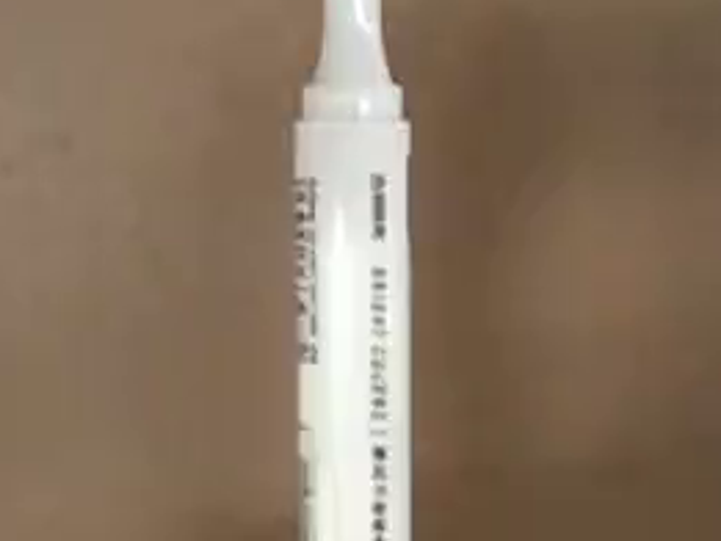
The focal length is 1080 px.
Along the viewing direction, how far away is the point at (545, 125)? 18.1 centimetres
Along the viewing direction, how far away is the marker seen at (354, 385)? 13.1 centimetres
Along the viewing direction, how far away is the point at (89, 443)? 18.9 centimetres
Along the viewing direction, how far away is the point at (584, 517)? 18.9 centimetres
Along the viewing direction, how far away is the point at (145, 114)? 18.2 centimetres
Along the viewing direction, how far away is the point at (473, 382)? 18.6 centimetres
